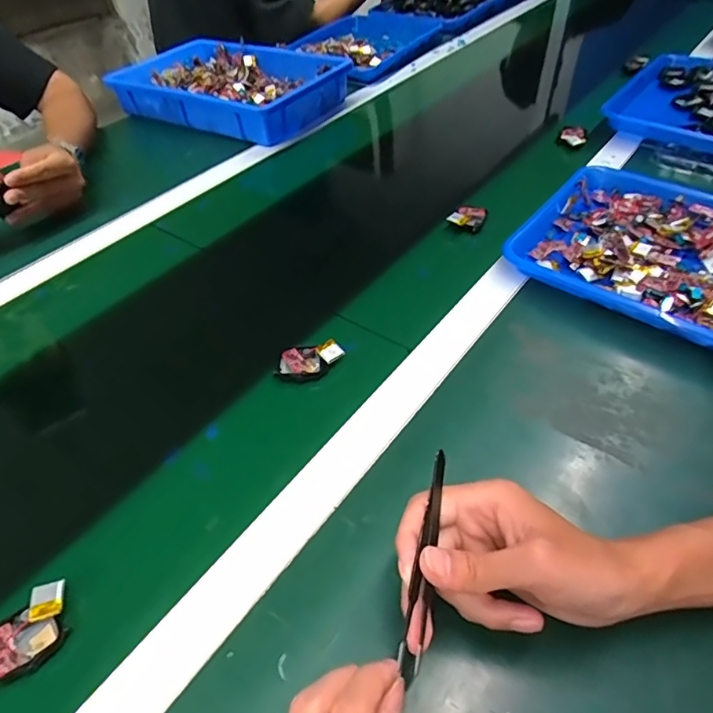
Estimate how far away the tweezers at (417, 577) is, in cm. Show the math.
Opposite edges: (443, 450), (403, 675)
Actual span across the view ≈ 12.7 cm
Span in the image = sqrt((443 - 403)^2 + (675 - 450)^2) = 229 px
Focal length ≈ 520 px
Depth = focal length * actual span / span in the image = 520 * 12.7 / 229 = 28.8 cm
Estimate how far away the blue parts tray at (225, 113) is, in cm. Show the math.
Opposite edges: (108, 74), (339, 106)
Actual span across the view ≈ 41.2 cm
Span in the image = sqrt((339 - 108)^2 + (106 - 74)^2) = 233 px
Depth = focal length * actual span / span in the image = 520 * 41.2 / 233 = 91.9 cm
